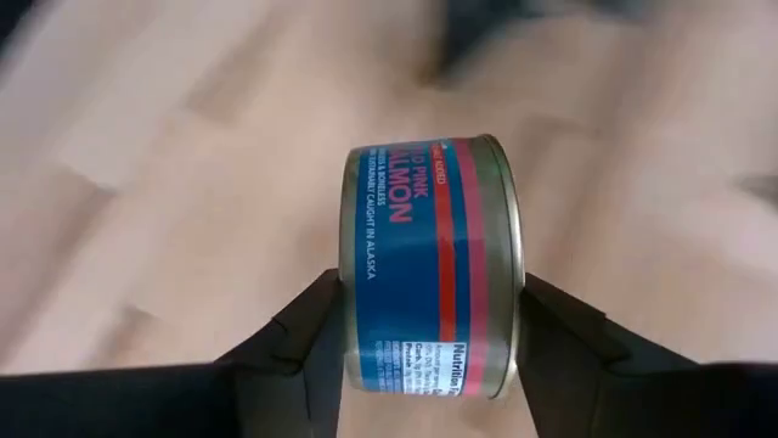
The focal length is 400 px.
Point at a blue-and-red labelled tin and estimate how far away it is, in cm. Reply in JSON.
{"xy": [430, 229], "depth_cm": 8.9}
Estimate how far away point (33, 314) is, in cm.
23.6
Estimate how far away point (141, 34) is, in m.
0.252
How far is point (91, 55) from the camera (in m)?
0.247
